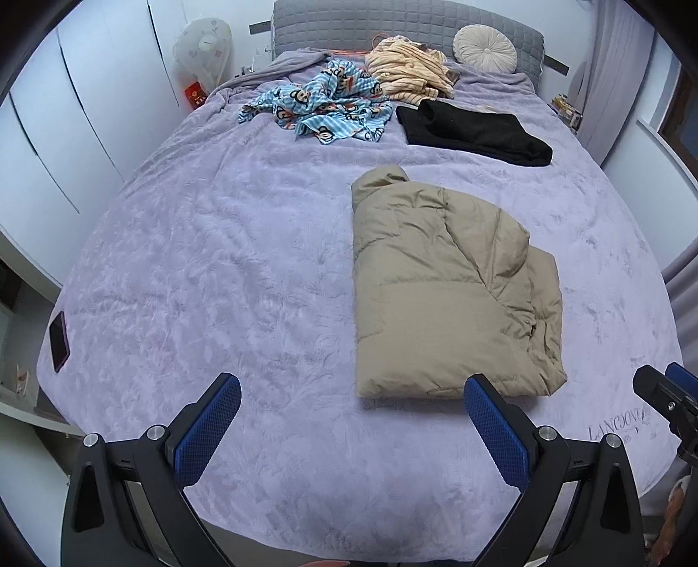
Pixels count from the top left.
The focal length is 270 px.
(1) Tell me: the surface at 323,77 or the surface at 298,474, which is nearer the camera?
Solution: The surface at 298,474
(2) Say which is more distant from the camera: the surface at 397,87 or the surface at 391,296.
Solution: The surface at 397,87
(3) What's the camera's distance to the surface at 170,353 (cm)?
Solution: Approximately 36.8cm
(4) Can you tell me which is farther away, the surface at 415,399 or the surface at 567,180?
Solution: The surface at 567,180
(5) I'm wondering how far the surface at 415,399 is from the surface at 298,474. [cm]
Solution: Approximately 18.4cm
